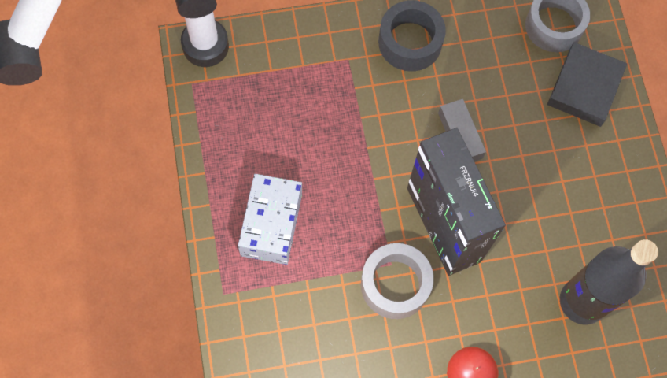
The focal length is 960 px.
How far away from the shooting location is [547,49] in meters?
1.657

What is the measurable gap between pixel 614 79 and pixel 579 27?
0.346 ft

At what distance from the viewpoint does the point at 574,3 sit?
1653 mm

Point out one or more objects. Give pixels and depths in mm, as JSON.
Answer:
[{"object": "bottle", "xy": [606, 282], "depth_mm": 1321}, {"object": "box", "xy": [270, 219], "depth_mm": 1485}]

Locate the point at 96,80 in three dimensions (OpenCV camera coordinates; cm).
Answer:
(-62.9, -28.7, 254.0)

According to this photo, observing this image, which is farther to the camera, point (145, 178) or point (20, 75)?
point (145, 178)

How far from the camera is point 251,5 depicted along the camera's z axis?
8.608 ft

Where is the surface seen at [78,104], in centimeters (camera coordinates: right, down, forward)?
(-67.1, -22.2, 251.6)

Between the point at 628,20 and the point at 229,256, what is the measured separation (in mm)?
1585

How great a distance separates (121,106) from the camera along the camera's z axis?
2.517 meters

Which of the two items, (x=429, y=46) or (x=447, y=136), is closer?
(x=447, y=136)

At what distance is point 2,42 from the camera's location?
1.229 meters

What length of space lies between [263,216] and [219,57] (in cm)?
30.7

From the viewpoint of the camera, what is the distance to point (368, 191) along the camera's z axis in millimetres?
1571

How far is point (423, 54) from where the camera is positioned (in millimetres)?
1601

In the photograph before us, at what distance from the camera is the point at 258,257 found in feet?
4.965

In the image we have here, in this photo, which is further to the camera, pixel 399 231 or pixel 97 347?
pixel 97 347

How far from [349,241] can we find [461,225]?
0.257m
